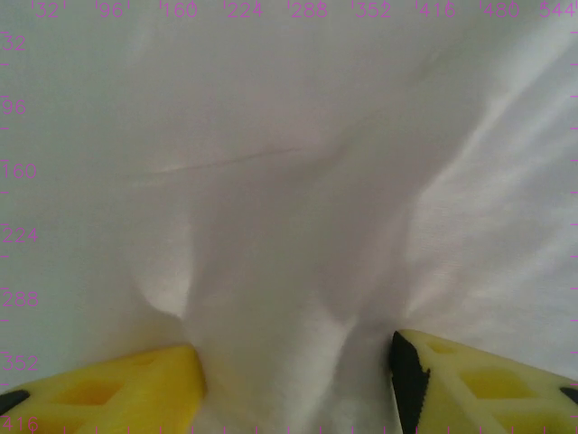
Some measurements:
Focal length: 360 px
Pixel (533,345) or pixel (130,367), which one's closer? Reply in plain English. Pixel (130,367) is nearer the lens.
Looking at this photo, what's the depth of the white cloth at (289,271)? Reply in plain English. About 9.1 centimetres.
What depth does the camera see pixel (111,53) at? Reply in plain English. 8.5 centimetres, roughly.
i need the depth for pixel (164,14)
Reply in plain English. Roughly 8.5 centimetres from the viewpoint.
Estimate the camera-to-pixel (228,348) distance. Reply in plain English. Estimated at 9.1 centimetres.
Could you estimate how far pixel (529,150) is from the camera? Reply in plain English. 9.1 centimetres from the camera.
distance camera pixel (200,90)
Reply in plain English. The camera is 8.7 centimetres from pixel (200,90).
